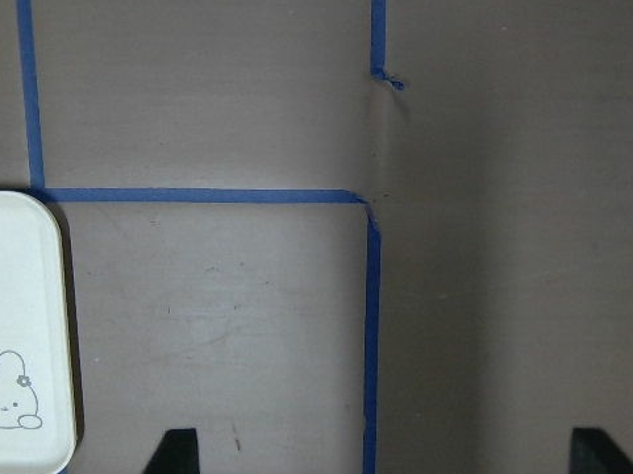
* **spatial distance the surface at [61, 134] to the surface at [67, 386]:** 188 mm.
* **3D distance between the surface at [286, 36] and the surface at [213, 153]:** 96 mm.
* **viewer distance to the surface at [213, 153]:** 434 mm.
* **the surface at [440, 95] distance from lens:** 419 mm.
